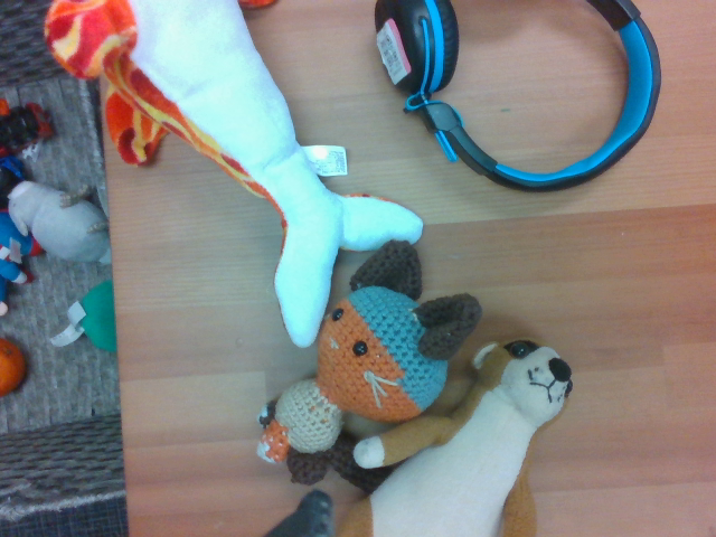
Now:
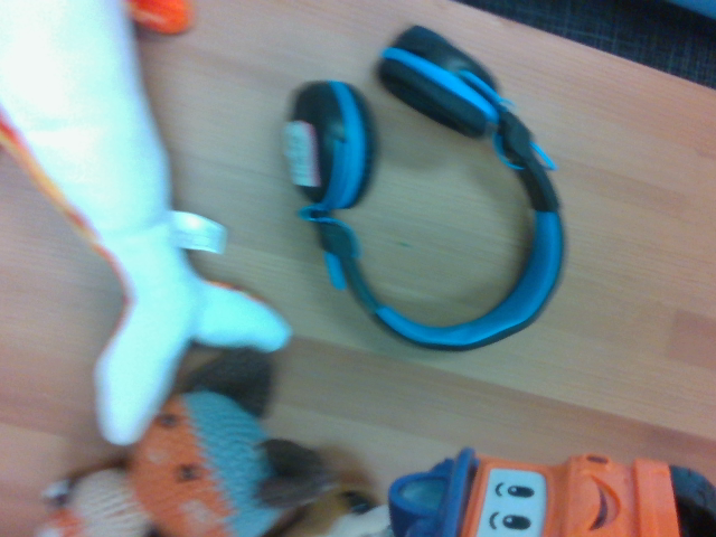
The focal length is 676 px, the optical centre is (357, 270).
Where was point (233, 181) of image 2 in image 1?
[342, 109]
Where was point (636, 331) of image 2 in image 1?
out of view
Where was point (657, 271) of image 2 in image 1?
out of view
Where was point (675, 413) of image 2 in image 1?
out of view
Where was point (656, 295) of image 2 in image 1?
out of view
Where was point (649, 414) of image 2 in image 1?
out of view
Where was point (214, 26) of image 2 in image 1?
out of view
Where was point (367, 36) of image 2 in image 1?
out of view
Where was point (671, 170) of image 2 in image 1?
out of view
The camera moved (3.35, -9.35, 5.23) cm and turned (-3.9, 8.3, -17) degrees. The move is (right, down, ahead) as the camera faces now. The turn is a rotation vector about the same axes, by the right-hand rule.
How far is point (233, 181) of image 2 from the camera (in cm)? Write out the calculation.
In image 1: (342, 109)
Lens distortion: small
Corrected for the turn = (342, 109) rotated by (3.9, -8.3, 17) degrees = (300, 47)
Parallax in y = 47 - 181 = -134 px
Pixels from centre = 47 - 270 = -223 px
Depth = (focal length · move down - pixels from centre · move ahead) / parallax = (676 · (-9.35) - (-223) · 5.23) / (-134) = (-6320.6 - (-1166.29)) / (-134) = -5154.31 / (-134) = 38.5 cm
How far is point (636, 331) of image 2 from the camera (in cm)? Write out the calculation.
In image 1: out of view, so can't triangulate
Depth ≈ 43.8 cm
